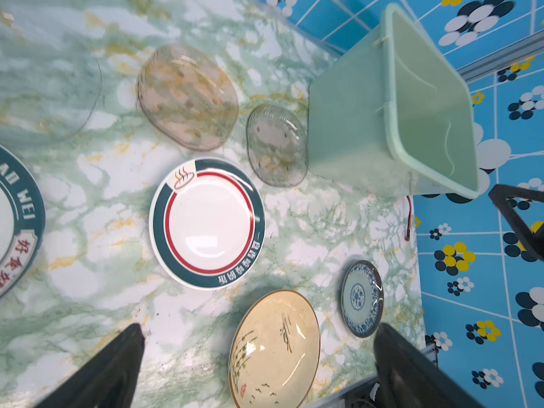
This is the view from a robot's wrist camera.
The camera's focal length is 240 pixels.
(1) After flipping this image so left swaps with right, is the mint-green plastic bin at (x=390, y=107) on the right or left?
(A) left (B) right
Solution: A
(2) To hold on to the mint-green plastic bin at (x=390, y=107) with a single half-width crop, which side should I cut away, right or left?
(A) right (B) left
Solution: B
